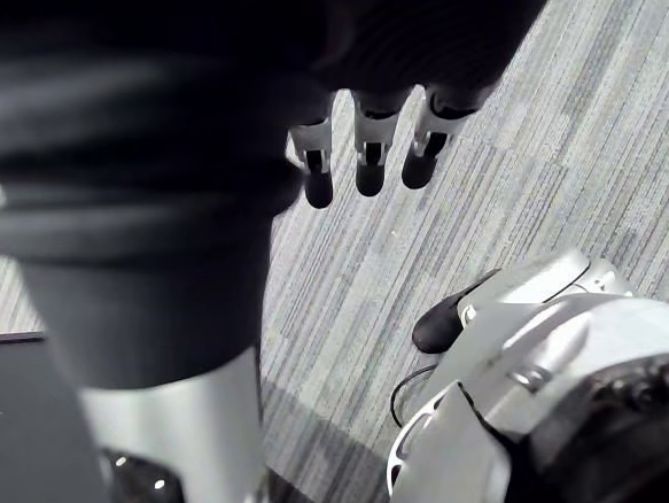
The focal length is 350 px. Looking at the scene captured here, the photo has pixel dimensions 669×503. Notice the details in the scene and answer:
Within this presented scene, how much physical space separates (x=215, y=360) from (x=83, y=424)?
1.675 ft

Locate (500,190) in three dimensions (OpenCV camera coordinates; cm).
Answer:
(28.6, -10.5, 60.2)

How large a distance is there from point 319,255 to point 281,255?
8.5 cm

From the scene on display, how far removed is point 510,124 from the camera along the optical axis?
0.612 m

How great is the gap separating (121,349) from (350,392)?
63.2 centimetres

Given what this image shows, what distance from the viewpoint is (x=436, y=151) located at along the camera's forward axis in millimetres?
158

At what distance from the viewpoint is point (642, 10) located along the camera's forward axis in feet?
1.840

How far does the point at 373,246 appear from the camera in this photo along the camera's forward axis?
25.76 inches

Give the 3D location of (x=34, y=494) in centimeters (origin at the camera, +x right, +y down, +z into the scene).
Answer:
(-28.8, 23.3, 31.1)

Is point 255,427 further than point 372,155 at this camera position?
No

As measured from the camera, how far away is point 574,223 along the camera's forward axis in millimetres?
567

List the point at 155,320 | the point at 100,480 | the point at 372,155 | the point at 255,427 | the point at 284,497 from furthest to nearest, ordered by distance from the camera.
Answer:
the point at 284,497
the point at 100,480
the point at 372,155
the point at 255,427
the point at 155,320

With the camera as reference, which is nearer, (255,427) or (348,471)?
(255,427)

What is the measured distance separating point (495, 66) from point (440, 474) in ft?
0.491

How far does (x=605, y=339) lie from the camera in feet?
0.476

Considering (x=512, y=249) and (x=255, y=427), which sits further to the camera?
(x=512, y=249)

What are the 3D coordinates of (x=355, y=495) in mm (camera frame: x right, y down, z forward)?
(38, 440, 601)

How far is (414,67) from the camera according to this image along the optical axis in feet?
0.242

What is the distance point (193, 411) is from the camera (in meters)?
0.058

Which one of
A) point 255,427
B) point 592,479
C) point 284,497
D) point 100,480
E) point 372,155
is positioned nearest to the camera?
point 255,427

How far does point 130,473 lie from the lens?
5.8cm

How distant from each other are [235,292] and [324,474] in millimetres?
697

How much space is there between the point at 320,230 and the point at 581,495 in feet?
2.003
